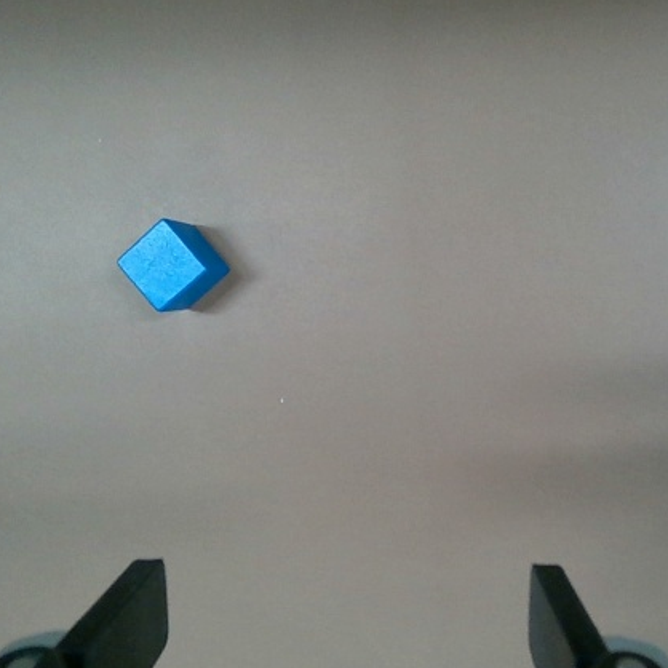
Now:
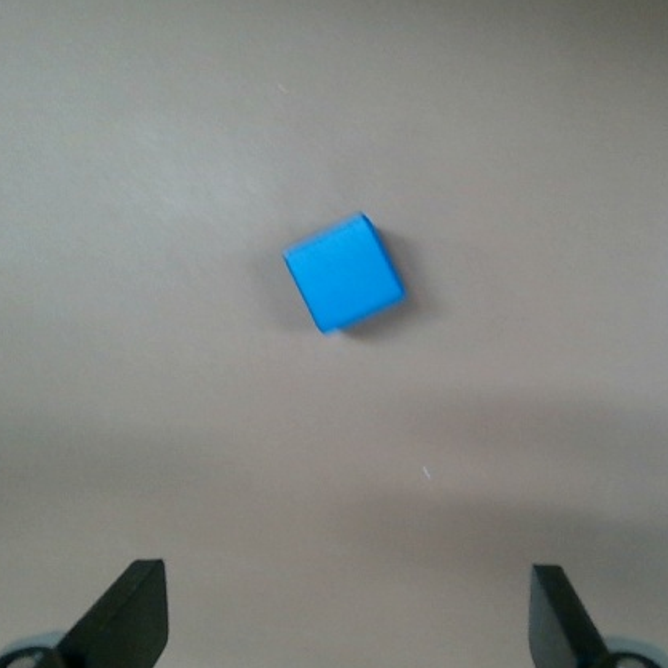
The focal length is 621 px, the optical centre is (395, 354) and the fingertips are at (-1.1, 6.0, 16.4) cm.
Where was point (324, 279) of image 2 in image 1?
[150, 272]
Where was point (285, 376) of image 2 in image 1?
[158, 353]
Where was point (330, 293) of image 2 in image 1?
[156, 282]
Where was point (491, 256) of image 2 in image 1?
[285, 226]
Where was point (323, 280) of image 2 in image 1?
[149, 273]
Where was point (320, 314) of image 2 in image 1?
[154, 299]
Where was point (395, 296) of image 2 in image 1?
[205, 274]
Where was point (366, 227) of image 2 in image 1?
[168, 228]
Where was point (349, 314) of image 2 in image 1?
[174, 295]
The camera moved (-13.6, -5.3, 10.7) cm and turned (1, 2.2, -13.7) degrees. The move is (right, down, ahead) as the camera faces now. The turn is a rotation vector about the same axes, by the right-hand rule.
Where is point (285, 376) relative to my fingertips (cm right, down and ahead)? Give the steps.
In image 1: (158, 353)
Lens distortion: small
With the camera's turn undone = (158, 353) rotated by (-1, -2.2, 13.7) degrees = (136, 304)
Parallax in x = 136 − 285 = -149 px
Pixels from centre = 136 − 395 = -259 px
Depth = (focal length × move right − pixels from centre × move ahead) ÷ parallax = (621 × (-13.6) − (-259) × 10.7) ÷ (-149) = (-8445.6 − (-2771.3)) ÷ (-149) = -5674.3 ÷ (-149) = 38.1 cm
Right of the camera = (x − centre x) × depth ÷ focal length = (285 − 395) × 38.1 ÷ 621 = -6.7 cm
Down from the camera = (y − centre y) × depth ÷ focal length = (376 − 354) × 38.1 ÷ 621 = 1.3 cm
Offset = (right, down, depth) − fingertips = (-6.7, 1.3, 38.1) − (-1.1, 6.0, 16.4) = (-5.6, -4.7, 21.7) cm
Between the fingers? no
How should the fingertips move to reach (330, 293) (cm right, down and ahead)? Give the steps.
In image 1: (156, 282)
Lens distortion: small
With the camera's turn undone = (156, 282) rotated by (-1, -2.2, 13.7) degrees = (152, 234)
Parallax in x = 152 − 330 = -178 px
Pixels from centre = 152 − 395 = -243 px
Depth = (focal length × move right − pixels from centre × move ahead) ÷ parallax = (621 × (-13.6) − (-243) × 10.7) ÷ (-178) = (-8445.6 − (-2600.1)) ÷ (-178) = -5845.5 ÷ (-178) = 32.8 cm
Right of the camera = (x − centre x) × depth ÷ focal length = (330 − 395) × 32.8 ÷ 621 = -3.4 cm
Down from the camera = (y − centre y) × depth ÷ focal length = (293 − 354) × 32.8 ÷ 621 = -3.2 cm
Offset = (right, down, depth) − fingertips = (-3.4, -3.2, 32.8) − (-1.1, 6.0, 16.4) = (-2.3, -9.2, 16.4) cm
Between the fingers? no
